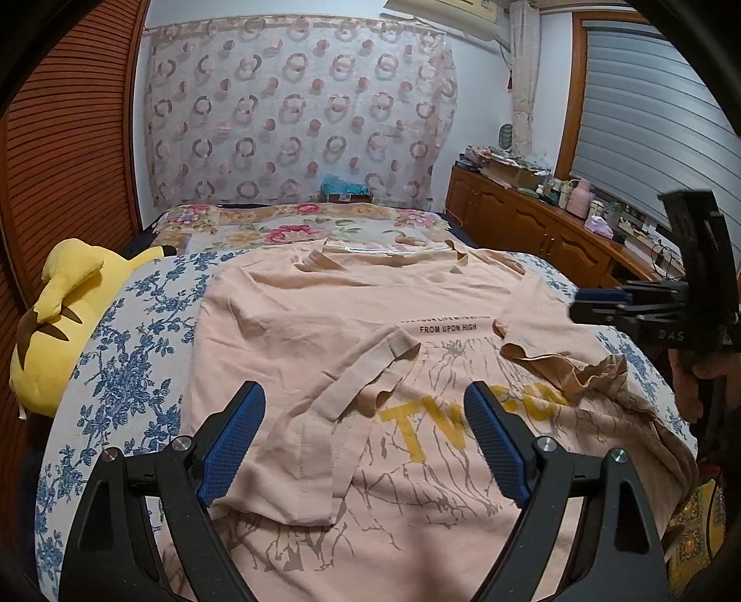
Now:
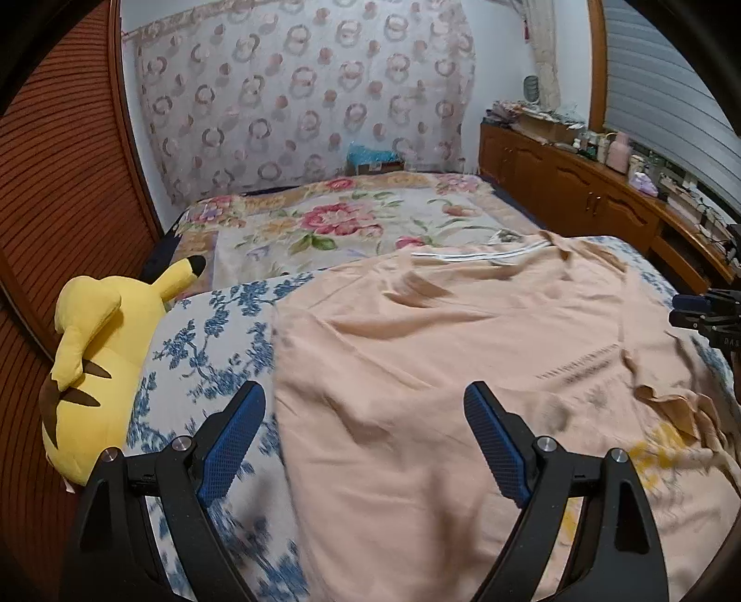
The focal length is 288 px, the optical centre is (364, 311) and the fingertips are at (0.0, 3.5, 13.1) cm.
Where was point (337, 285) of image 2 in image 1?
[264, 257]
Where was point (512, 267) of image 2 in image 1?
[405, 258]
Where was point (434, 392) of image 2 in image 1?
[303, 312]
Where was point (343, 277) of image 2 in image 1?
[269, 253]
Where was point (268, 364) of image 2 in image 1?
[202, 294]
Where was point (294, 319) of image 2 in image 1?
[227, 268]
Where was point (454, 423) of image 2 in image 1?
[310, 331]
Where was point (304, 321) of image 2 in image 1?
[233, 269]
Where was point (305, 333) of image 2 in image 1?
[231, 275]
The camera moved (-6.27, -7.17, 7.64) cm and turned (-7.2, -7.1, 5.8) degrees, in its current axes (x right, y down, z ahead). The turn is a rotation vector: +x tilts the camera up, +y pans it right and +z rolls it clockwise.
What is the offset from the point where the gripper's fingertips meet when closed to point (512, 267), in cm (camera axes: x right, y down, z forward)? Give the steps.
In image 1: (405, 258)
Lens distortion: too large to triangulate
Estimated depth ≈ 25.3 cm
Right of the camera ≈ 14.6 cm
Down from the camera ≈ -4.3 cm
From the fingertips = (right, down, depth) − fingertips = (14.6, -4.3, 25.3) − (0.0, 3.5, 13.1) = (14.6, -7.8, 12.2) cm
Is that point where the fingertips would close? no
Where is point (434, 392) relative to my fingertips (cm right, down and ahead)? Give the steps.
In image 1: (303, 312)
Lens distortion: small
Without the rotation = (303, 312) rotated by (7.2, 7.1, -5.8) degrees = (338, 280)
Parallax in y = 280 − 392 = -112 px
Pixels from centre = 280 − 311 = -31 px
Depth = (focal length × move down − pixels from centre × move ahead) ÷ parallax = (288 × (-7.17) − (-31) × 7.64) ÷ (-112) = (-2064.96 − (-236.84)) ÷ (-112) = -1828.12 ÷ (-112) = 16.3 cm
Right of the camera ≈ 4.2 cm
Down from the camera ≈ 4.8 cm
From the fingertips = (right, down, depth) − fingertips = (4.2, 4.8, 16.3) − (0.0, 3.5, 13.1) = (4.2, 1.3, 3.2) cm
Is that point where the fingertips would close? no
